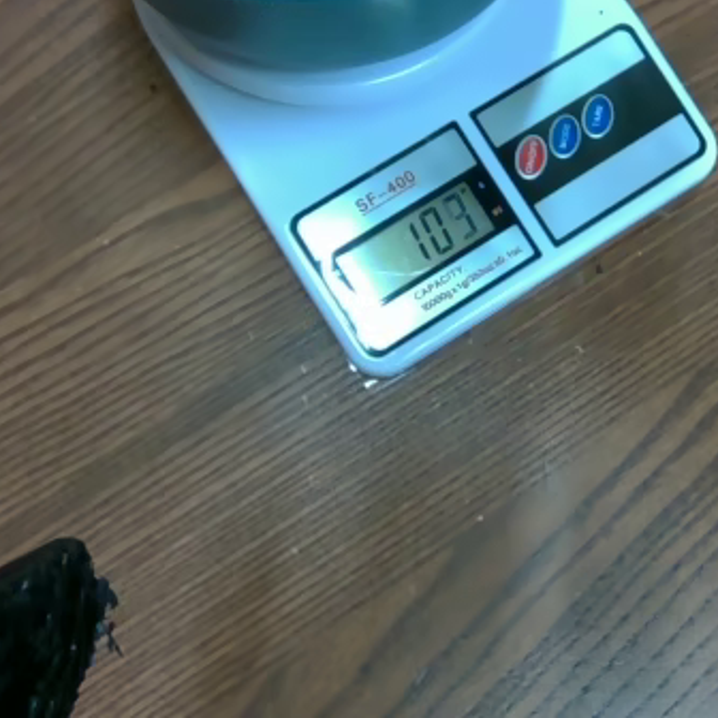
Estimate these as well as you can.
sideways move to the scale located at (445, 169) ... 0.2 cm to the right
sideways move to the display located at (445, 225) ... 0.2 cm to the right
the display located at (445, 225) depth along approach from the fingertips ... 15.7 cm
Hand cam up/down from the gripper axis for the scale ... up
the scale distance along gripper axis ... 16.6 cm
